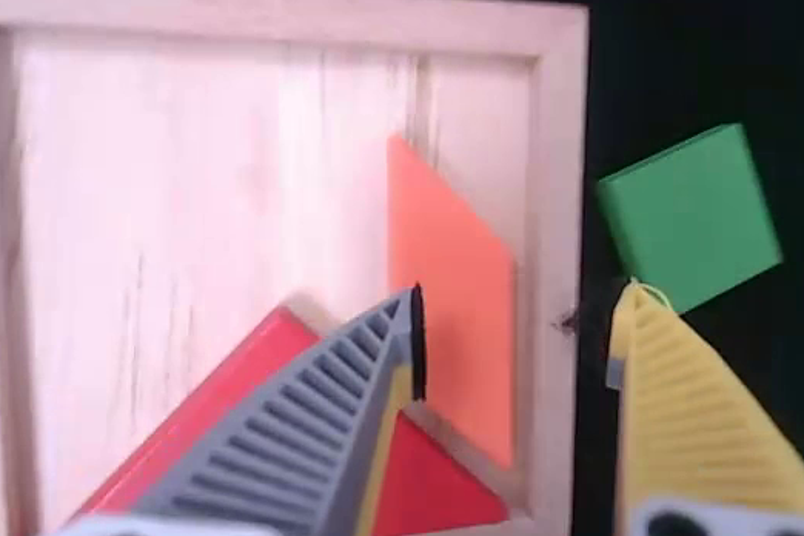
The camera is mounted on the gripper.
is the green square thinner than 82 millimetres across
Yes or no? yes
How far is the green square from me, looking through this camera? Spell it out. one hundred sixty millimetres
